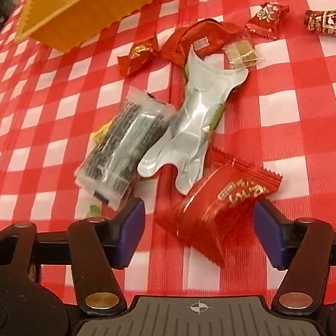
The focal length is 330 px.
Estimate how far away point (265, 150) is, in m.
0.219
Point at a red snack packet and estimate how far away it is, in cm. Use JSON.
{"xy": [222, 210], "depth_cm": 17.9}
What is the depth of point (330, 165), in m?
0.197
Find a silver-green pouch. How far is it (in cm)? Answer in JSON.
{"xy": [194, 117], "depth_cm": 22.9}
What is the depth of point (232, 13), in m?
0.310
